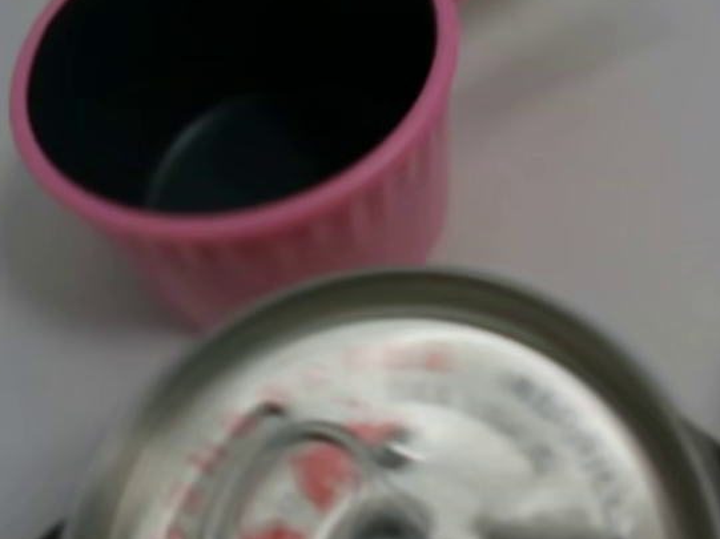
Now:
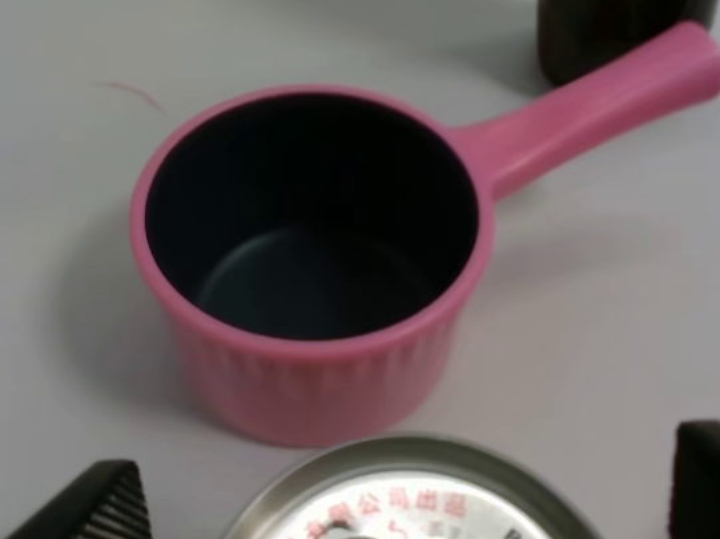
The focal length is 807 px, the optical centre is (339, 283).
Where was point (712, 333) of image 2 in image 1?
out of view
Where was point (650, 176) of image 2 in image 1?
out of view
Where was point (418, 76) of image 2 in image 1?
out of view
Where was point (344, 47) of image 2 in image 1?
out of view
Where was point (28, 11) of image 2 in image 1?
out of view
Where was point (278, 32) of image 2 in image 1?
out of view
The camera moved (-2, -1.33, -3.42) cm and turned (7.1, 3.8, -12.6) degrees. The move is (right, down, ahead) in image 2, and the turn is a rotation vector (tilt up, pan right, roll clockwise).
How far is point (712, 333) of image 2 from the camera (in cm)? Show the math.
Same point in image 1: out of view, so can't triangulate
Estimated depth ≈ 27.4 cm
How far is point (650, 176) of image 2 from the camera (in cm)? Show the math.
Same point in image 1: out of view, so can't triangulate
Estimated depth ≈ 32.1 cm
